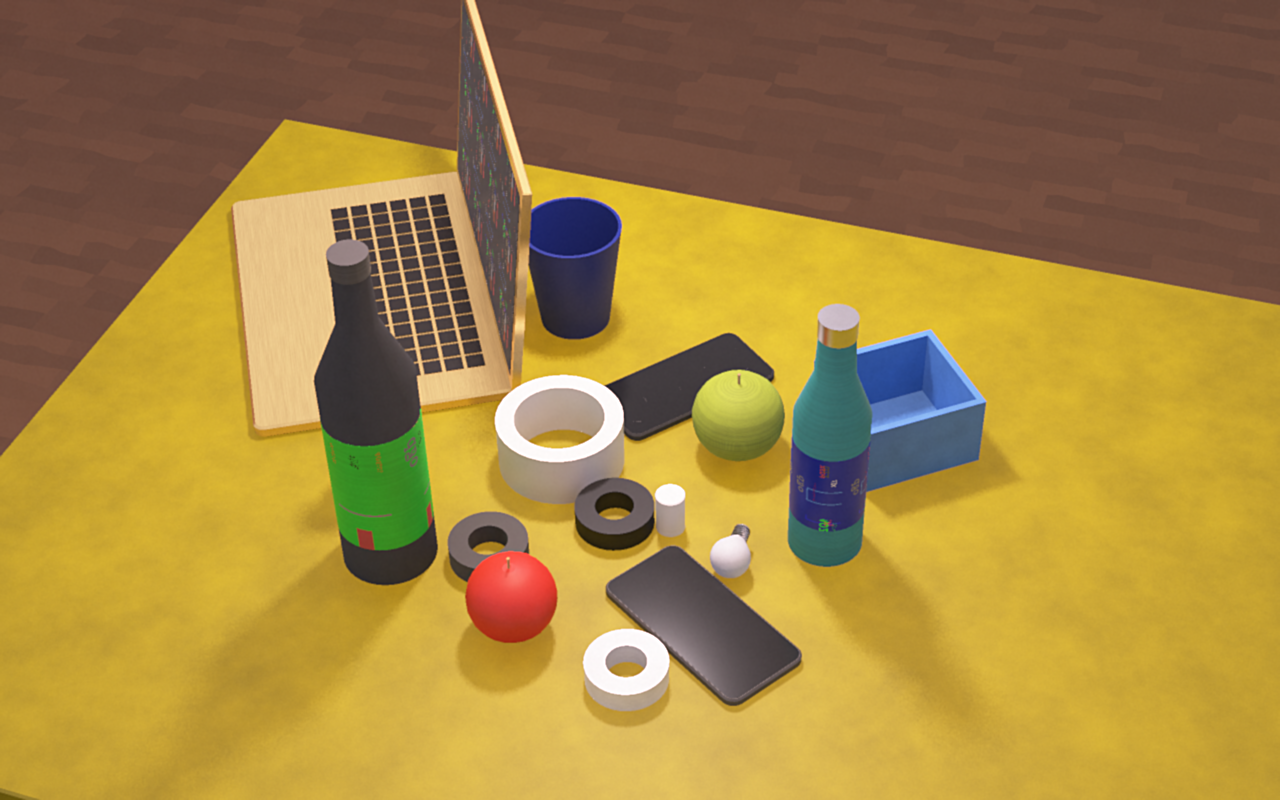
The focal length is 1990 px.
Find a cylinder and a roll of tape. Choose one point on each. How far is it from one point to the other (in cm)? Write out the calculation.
Cylinder: at (670, 510), depth ≈ 158.4 cm
Roll of tape: at (483, 533), depth ≈ 159.7 cm
Gap in the image plane ≈ 15.1 cm
Depth gap = 159.7 − 158.4 = 1.3 cm
Distance = √(gap in the image plane² + depth gap²) = √(15.1² + 1.3²) = 15.2 cm
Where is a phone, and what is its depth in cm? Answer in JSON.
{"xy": [704, 625], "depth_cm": 152.3}
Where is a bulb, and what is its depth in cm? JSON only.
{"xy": [732, 553], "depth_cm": 155.0}
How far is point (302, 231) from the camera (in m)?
1.901
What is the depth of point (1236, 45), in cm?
359.3
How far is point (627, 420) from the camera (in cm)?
169.8
